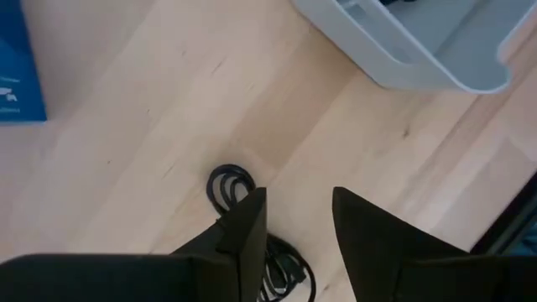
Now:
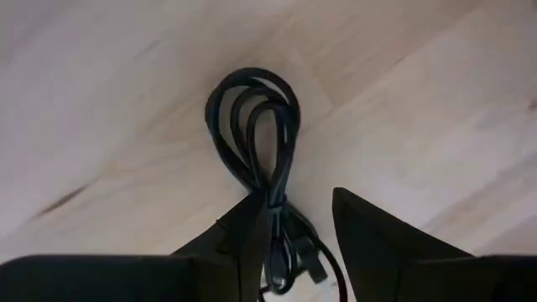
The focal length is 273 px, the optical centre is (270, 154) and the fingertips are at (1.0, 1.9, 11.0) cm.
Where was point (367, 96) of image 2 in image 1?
[295, 159]
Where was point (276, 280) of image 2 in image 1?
[277, 290]
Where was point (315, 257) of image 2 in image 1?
[302, 272]
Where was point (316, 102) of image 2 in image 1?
[265, 171]
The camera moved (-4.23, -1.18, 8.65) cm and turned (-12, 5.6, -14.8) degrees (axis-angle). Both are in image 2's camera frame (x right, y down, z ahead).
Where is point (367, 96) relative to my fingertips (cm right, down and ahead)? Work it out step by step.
Match in image 1: (295, 159)
Lens distortion: small
With the camera's turn undone = (295, 159) rotated by (12, -5.6, 14.8) degrees = (274, 105)
Shift in x = 274 - 367 = -93 px
Pixels from centre = 274 - 270 = 4 px
Depth = (focal length · move right - pixels from centre · move ahead) / shift = (273 · (-4.23) - 4 · 8.65) / (-93) = (-1154.79 - 34.6) / (-93) = -1189.39 / (-93) = 12.8 cm
Right of the camera = (x - centre x) · depth / focal length = (367 - 270) · 12.8 / 273 = 4.5 cm
Down from the camera = (y - centre y) · depth / focal length = (96 - 154) · 12.8 / 273 = -2.7 cm
Offset = (right, down, depth) - fingertips = (4.5, -2.7, 12.8) - (1.0, 1.9, 11.0) = (3.5, -4.6, 1.8) cm
Would the fingertips close on that exact spot? no
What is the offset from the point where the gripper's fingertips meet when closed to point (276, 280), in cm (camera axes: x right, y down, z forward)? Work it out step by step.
Match in image 1: (277, 290)
Lens distortion: small
With the camera's turn undone = (277, 290) rotated by (12, -5.6, 14.8) degrees = (225, 220)
Shift in y = 220 - 280 = -60 px
Pixels from centre = 220 - 154 = 66 px
Depth = (focal length · move down - pixels from centre · move ahead) / shift = (273 · (-1.18) - 66 · 8.65) / (-60) = (-322.14 - 570.9) / (-60) = -893.04 / (-60) = 14.9 cm
Right of the camera = (x - centre x) · depth / focal length = (276 - 270) · 14.9 / 273 = 0.3 cm
Down from the camera = (y - centre y) · depth / focal length = (280 - 154) · 14.9 / 273 = 6.9 cm
Offset = (right, down, depth) - fingertips = (0.3, 6.9, 14.9) - (1.0, 1.9, 11.0) = (-0.7, 5.0, 3.9) cm
Would the fingertips close on that exact spot? no
